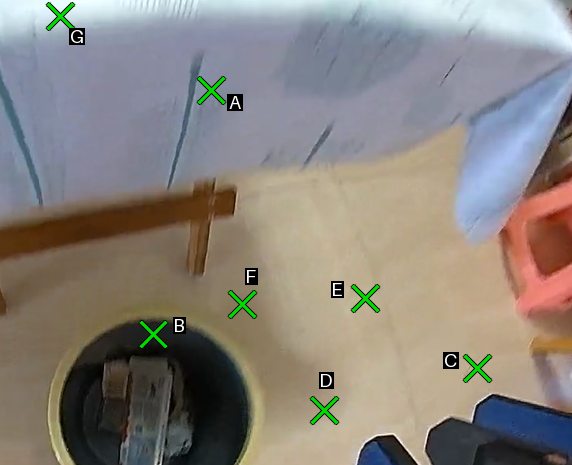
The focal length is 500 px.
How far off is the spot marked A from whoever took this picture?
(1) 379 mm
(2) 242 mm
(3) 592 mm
2
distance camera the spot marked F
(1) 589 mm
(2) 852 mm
2
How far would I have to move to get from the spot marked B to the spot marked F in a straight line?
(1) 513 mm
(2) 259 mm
2
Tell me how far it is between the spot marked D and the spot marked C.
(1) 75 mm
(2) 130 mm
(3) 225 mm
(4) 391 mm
4
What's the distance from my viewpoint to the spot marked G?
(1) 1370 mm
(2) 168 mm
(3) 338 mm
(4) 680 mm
2
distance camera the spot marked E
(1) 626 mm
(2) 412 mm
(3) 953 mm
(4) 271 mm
3
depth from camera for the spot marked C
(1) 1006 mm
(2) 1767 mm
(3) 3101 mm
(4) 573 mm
1
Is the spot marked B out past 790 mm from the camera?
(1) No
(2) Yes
1
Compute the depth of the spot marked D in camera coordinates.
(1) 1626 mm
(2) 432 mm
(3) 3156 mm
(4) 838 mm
4
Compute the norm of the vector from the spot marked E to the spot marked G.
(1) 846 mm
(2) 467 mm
1
